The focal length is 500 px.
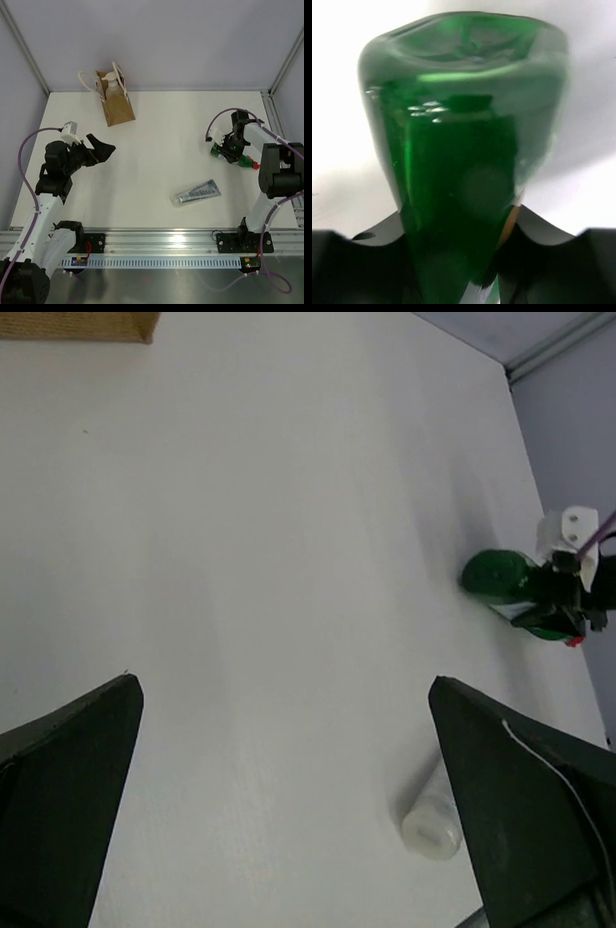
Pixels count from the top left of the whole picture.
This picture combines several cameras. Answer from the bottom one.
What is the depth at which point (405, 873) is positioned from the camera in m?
0.417

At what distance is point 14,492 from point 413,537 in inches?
15.17

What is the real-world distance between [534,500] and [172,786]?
2.313 ft

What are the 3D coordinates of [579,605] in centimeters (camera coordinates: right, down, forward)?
(26.0, -1.4, 48.4)

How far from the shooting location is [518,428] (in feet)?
2.679

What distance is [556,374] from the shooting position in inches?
33.68

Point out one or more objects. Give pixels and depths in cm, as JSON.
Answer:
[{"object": "green bottle", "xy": [496, 574], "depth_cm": 54.0}]

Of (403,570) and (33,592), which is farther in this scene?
(403,570)

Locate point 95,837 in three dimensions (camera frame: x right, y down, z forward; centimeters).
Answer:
(-4.9, 5.0, 11.3)

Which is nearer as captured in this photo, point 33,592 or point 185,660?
point 33,592

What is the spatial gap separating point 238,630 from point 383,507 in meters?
0.236

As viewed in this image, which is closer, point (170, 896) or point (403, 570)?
point (170, 896)

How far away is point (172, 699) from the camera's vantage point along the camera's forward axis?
1.066ft

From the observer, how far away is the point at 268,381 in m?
0.460

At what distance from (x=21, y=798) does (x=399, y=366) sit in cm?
65.8

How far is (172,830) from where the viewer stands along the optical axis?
0.303m

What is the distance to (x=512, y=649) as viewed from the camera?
2.047 feet

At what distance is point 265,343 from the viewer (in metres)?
0.471
